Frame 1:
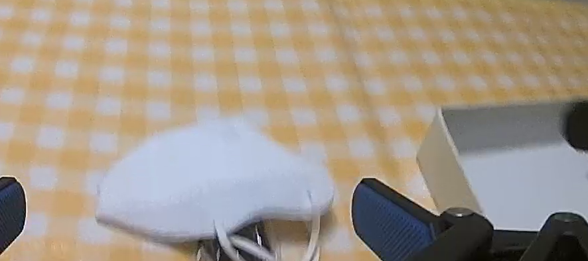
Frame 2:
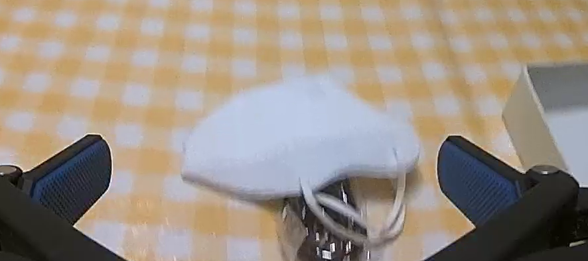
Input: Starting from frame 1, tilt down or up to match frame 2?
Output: Down.
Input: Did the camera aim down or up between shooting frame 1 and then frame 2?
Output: Down.
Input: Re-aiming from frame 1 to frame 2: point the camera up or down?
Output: Down.
